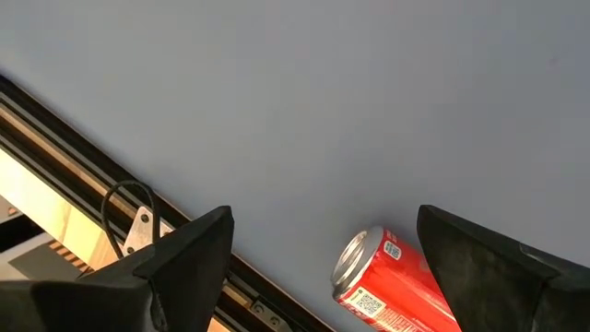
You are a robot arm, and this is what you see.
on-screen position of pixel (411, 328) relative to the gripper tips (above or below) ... below
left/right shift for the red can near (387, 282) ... 0.041 m to the right
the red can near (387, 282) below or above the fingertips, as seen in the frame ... below
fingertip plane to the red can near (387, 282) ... 0.041 m
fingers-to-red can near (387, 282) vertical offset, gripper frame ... 0.063 m down
